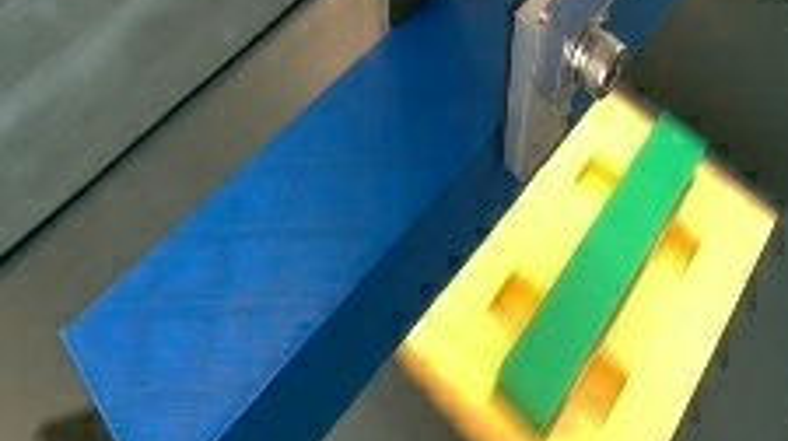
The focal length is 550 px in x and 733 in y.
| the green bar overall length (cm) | 20 |
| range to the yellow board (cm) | 37 |
